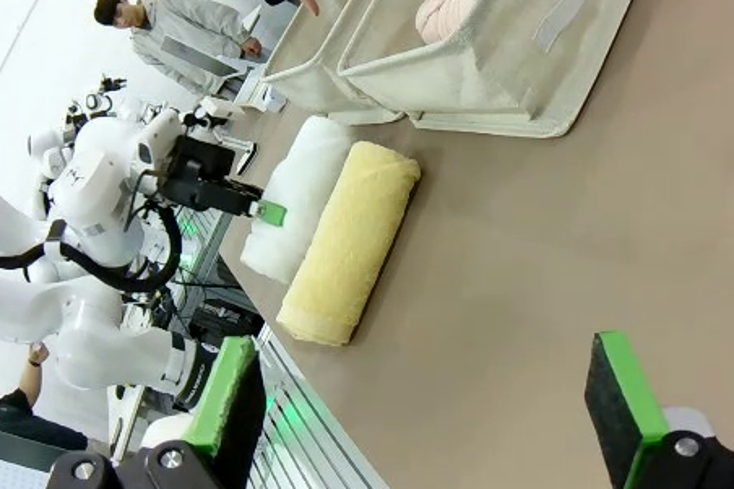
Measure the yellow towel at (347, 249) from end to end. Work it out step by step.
Physical span ≈ 20.5 cm
Opposite edges: (308, 338), (392, 151)
Span in the image = √((392 − 308)² + (338 − 151)²) = 205 px
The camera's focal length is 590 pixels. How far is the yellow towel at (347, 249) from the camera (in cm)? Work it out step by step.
Depth = focal length × physical span ÷ span in the image = 590 × 20.5 ÷ 205 = 59.0 cm
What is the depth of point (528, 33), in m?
0.430
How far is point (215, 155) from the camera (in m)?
0.704
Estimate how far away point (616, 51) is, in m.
0.463
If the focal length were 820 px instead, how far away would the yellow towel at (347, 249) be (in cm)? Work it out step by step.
Depth = focal length × physical span ÷ span in the image = 820 × 20.5 ÷ 205 = 82.0 cm
